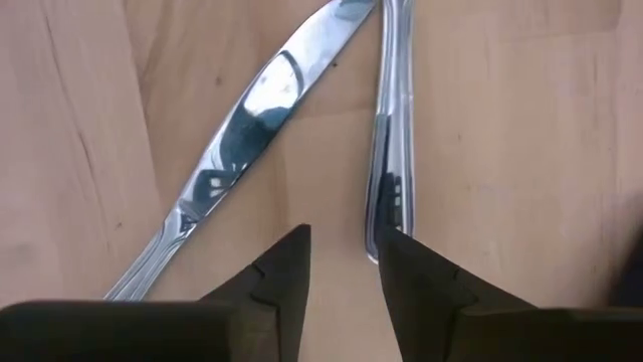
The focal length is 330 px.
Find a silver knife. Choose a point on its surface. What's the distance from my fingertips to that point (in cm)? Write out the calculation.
Where the fingertips would meet: pixel (350, 238), depth ≈ 10.9 cm
Silver knife: pixel (282, 83), depth ≈ 12.4 cm
Ahead = object depth - fingertip depth = 12.4 - 10.9 = 1.5 cm
Right of the fingertips ≈ -2.4 cm
Down from the fingertips ≈ -5.6 cm
Distance = sqrt(ahead^2 + right^2 + down^2) = sqrt(1.5^2 + (-2.4)^2 + (-5.6)^2) = 6.3 cm
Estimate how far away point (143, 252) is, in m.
0.134
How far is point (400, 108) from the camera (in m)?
0.127
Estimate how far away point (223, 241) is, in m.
0.134
